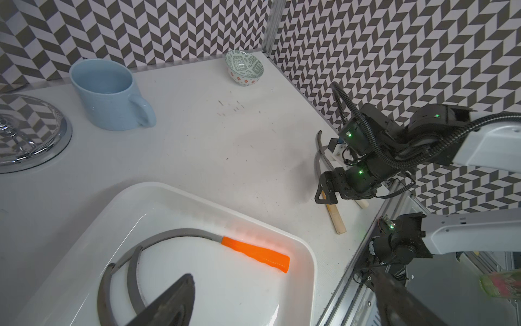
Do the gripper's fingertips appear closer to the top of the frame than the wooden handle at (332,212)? No.
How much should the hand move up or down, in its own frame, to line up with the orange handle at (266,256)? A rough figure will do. Down 22 centimeters.
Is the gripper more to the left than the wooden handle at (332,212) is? Yes.
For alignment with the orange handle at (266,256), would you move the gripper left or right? Left.
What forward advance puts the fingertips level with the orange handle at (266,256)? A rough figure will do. 20 centimeters.
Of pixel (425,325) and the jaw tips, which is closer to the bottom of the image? Pixel (425,325).
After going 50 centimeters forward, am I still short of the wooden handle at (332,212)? No.
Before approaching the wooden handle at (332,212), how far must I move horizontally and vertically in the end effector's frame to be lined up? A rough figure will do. Right 15 centimeters, down 22 centimeters.
